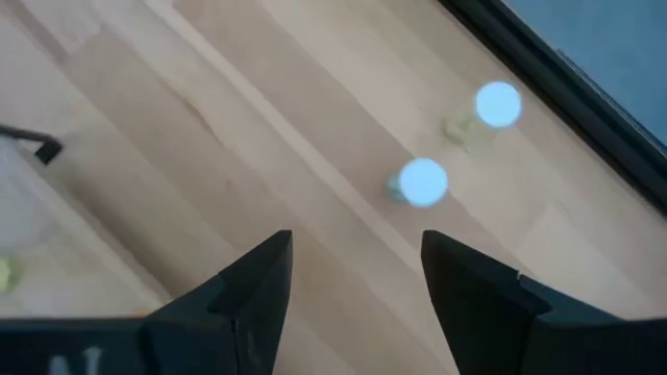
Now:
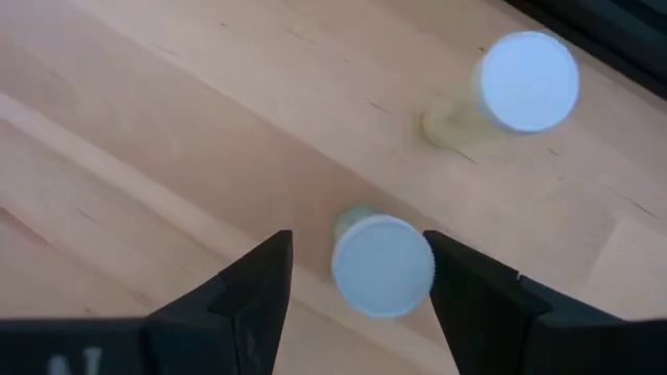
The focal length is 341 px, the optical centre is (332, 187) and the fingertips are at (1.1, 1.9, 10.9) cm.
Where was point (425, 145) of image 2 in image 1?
[446, 140]
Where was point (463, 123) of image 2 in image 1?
[468, 126]
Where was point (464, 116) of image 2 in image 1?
[468, 125]
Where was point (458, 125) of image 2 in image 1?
[465, 128]
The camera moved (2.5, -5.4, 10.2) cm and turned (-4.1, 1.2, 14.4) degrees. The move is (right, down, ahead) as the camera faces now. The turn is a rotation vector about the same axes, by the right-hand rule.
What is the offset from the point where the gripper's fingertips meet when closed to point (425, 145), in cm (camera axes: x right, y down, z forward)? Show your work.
Same point in image 1: (446, 140)
Lens distortion: small
Corrected for the turn = (446, 140) rotated by (4.1, -1.2, -14.4) degrees = (421, 89)
Parallax in y = 89 - 145 = -56 px
Pixels from centre = 89 - 187 = -98 px
Depth = (focal length * move down - pixels from centre * move ahead) / parallax = (341 * (-5.4) - (-98) * 10.2) / (-56) = (-1841.4 - (-999.6)) / (-56) = -841.8 / (-56) = 15.0 cm
Right of the camera = (x - centre x) * depth / focal length = (425 - 332) * 15.0 / 341 = 4.1 cm
Down from the camera = (y - centre y) * depth / focal length = (145 - 187) * 15.0 / 341 = -1.8 cm
Offset = (right, down, depth) - fingertips = (4.1, -1.8, 15.0) - (1.1, 1.9, 10.9) = (3.0, -3.7, 4.1) cm
Between the fingers? no
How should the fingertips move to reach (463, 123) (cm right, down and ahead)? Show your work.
Same point in image 1: (468, 126)
Lens distortion: small
Corrected for the turn = (468, 126) rotated by (4.1, -1.2, -14.4) degrees = (440, 70)
Parallax in y = 70 - 123 = -53 px
Pixels from centre = 70 - 187 = -117 px
Depth = (focal length * move down - pixels from centre * move ahead) / parallax = (341 * (-5.4) - (-117) * 10.2) / (-53) = (-1841.4 - (-1193.4)) / (-53) = -648 / (-53) = 12.2 cm
Right of the camera = (x - centre x) * depth / focal length = (463 - 332) * 12.2 / 341 = 4.7 cm
Down from the camera = (y - centre y) * depth / focal length = (123 - 187) * 12.2 / 341 = -2.3 cm
Offset = (right, down, depth) - fingertips = (4.7, -2.3, 12.2) - (1.1, 1.9, 10.9) = (3.6, -4.2, 1.3) cm
Between the fingers? no
